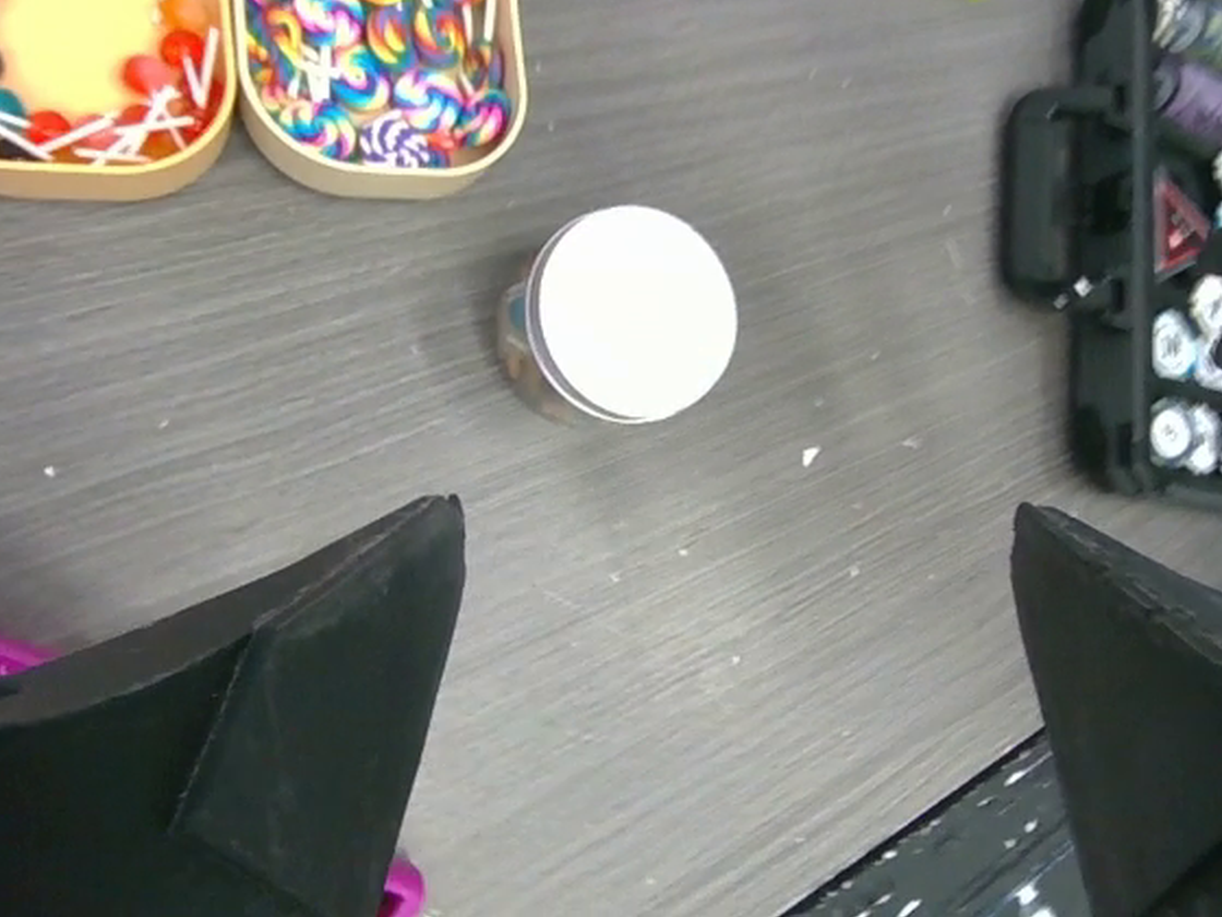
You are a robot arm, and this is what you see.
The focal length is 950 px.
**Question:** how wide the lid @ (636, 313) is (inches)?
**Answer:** 3.2 in

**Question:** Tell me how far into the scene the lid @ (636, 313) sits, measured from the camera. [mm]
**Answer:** 360 mm

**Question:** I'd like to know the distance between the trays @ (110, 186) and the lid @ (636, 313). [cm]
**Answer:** 18.1 cm

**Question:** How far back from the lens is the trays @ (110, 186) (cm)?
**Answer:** 31.1 cm

